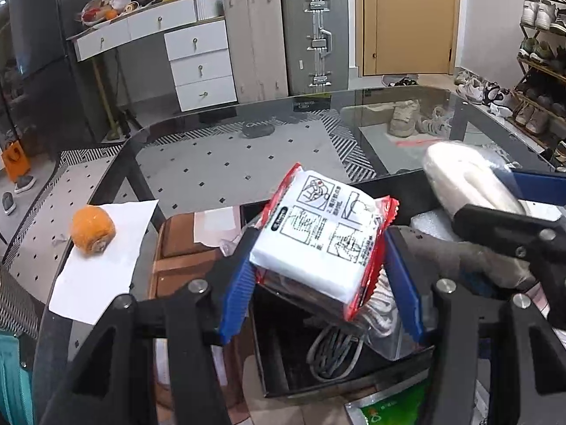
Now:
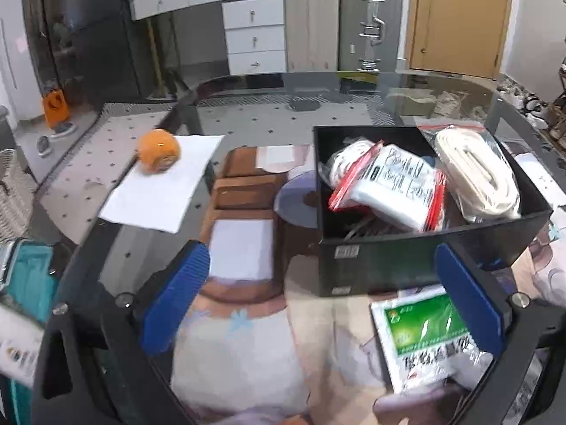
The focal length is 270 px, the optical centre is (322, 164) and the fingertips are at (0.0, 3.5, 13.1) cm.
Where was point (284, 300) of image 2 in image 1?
[246, 409]
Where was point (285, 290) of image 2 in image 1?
[245, 398]
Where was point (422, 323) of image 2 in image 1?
[411, 418]
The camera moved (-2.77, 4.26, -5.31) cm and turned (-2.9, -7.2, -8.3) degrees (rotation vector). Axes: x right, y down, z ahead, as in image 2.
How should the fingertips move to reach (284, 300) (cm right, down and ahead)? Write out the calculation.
In image 1: (246, 409)
Lens distortion: too large to triangulate
Depth ≈ 18.0 cm
Right of the camera ≈ -2.8 cm
Down from the camera ≈ 10.1 cm
From the fingertips = (right, down, depth) - fingertips = (-2.8, 10.1, 18.0) - (0.0, 3.5, 13.1) = (-2.8, 6.6, 4.9) cm
If I closed now, would that point be between the fingertips? no
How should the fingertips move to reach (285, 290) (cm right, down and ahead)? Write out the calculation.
In image 1: (245, 398)
Lens distortion: too large to triangulate
Depth ≈ 18.6 cm
Right of the camera ≈ -2.8 cm
Down from the camera ≈ 9.5 cm
From the fingertips = (right, down, depth) - fingertips = (-2.8, 9.5, 18.6) - (0.0, 3.5, 13.1) = (-2.8, 6.0, 5.5) cm
If I closed now, would that point be between the fingertips? no
